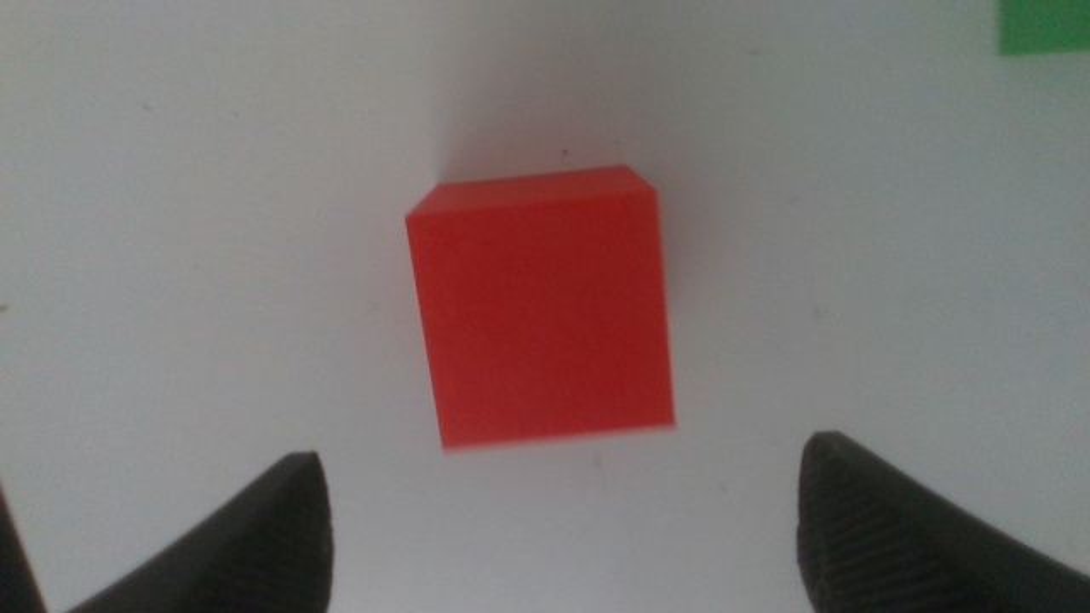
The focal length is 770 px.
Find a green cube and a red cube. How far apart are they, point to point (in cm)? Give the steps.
Green cube: at (1041, 26), depth ~ 18.0 cm
Red cube: at (544, 307), depth ~ 14.3 cm
Gap in the image plane ~ 13.3 cm
Depth gap = 18.0 - 14.3 = 3.7 cm
Straight-line distance = sqrt(gap in the image plane**2 + depth gap**2) = sqrt(13.3**2 + 3.7**2) = 13.8 cm
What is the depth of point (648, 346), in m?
0.15
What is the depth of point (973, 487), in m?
0.21
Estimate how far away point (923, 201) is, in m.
0.19
